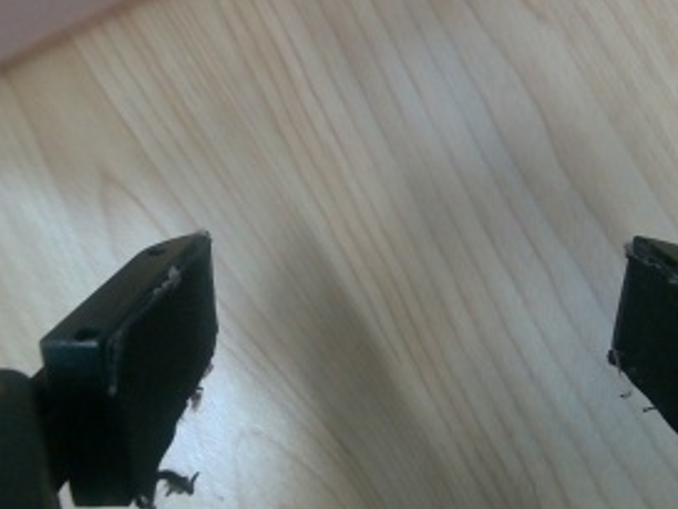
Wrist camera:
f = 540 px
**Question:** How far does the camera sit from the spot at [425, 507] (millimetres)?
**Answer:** 140 millimetres

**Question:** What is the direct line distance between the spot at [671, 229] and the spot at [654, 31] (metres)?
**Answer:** 0.059 metres

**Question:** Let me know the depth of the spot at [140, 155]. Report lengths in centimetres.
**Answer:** 14.6 centimetres

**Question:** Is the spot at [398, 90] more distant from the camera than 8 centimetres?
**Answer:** Yes

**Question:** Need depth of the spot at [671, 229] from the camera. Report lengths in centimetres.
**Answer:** 14.8 centimetres

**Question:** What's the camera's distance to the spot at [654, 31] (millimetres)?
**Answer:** 153 millimetres

